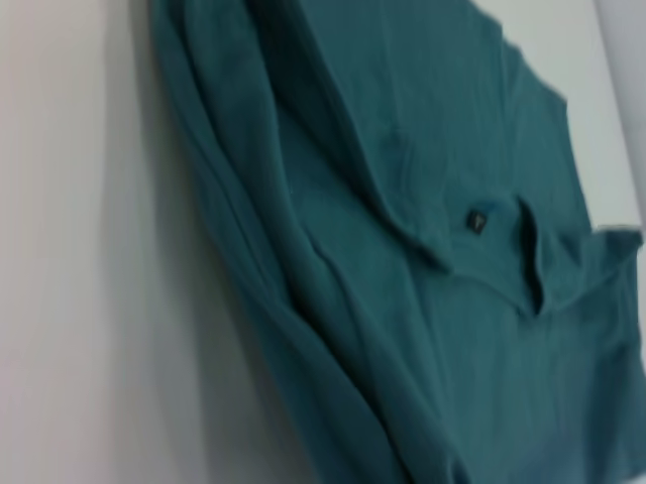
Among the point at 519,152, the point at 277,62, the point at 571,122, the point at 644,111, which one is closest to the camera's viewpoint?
the point at 277,62

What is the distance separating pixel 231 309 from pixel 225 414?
0.037 meters

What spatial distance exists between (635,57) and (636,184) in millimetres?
210

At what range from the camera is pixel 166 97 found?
0.729ft

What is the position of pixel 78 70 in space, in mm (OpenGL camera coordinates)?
(-75, 56, -196)

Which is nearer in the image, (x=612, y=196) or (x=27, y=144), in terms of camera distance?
(x=27, y=144)

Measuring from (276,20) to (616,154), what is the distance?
763mm

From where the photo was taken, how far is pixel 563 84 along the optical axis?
738 mm

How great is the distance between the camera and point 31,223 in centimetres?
17.1

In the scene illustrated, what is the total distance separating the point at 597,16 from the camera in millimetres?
1042

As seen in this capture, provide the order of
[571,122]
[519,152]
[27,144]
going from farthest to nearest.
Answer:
[571,122]
[519,152]
[27,144]

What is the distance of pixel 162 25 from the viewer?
229 millimetres

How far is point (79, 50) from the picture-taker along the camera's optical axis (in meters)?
0.199

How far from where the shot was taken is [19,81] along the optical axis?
0.179 metres

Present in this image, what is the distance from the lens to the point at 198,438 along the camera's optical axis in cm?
19.6

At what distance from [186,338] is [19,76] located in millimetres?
93

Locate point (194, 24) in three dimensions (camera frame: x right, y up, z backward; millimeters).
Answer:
(-48, 87, -241)

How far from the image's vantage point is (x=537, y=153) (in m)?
0.554

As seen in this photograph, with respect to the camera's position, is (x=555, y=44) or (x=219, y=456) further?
(x=555, y=44)

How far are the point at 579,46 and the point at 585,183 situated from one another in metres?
0.290

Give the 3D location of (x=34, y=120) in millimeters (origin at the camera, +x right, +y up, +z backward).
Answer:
(-81, 36, -180)

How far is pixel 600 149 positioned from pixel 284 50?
65.7cm

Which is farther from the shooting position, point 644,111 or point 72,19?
point 644,111
